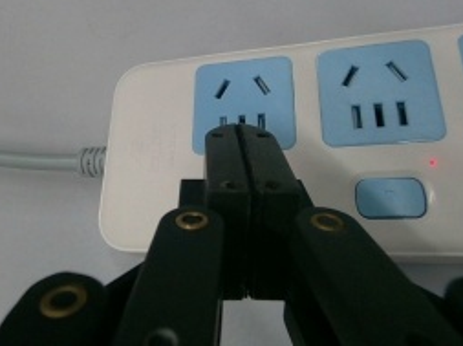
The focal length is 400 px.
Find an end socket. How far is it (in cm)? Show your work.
Location: (244, 103)
Edges: (195, 109), (293, 101)
Apparent size = √((293 - 195)² + (109 - 101)²) = 98 px
True size ≈ 3.3 cm
Distance = focal length × true size / apparent size = 400 × 3.3 / 98 = 13.5 cm
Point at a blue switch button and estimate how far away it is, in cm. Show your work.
Location: (390, 198)
Edges: (390, 178), (390, 218)
Apparent size = 218 - 178 = 40 px
True size ≈ 1.1 cm
Distance = focal length × true size / apparent size = 400 × 1.1 / 40 = 11.0 cm
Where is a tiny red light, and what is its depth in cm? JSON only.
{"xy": [434, 162], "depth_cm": 11.1}
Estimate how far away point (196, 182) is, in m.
0.091
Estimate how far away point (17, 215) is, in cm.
18.1
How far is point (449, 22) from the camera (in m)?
0.154
